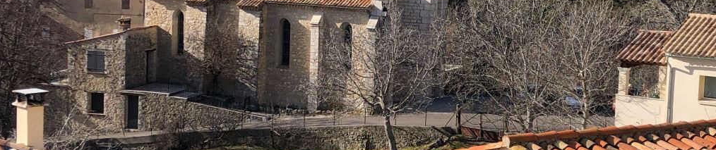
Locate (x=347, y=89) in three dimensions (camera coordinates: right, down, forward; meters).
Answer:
(-0.32, 0.42, 38.01)

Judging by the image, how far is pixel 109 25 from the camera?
4275 cm

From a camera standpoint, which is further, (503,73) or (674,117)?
(503,73)

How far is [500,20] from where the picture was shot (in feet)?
138

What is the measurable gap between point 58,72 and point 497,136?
567 inches

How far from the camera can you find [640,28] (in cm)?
3910

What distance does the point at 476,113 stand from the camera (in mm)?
37905

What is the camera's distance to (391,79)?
36465 mm

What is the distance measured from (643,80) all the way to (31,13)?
17638 mm

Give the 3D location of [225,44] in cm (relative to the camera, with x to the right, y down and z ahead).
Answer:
(-410, -97, 3970)

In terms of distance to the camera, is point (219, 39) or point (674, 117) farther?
point (219, 39)

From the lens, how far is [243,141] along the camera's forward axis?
36.3m

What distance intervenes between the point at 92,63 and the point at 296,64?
6.16 m

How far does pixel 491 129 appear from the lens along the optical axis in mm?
35936

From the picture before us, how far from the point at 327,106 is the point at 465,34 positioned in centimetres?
517

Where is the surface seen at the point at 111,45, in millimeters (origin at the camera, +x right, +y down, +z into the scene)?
(-7400, -895, 38613)

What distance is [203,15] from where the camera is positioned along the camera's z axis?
3945 centimetres

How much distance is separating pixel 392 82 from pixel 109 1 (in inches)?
446

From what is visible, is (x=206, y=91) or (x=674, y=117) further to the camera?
(x=206, y=91)

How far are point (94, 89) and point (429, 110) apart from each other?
33.4ft

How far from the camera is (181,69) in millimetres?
40760
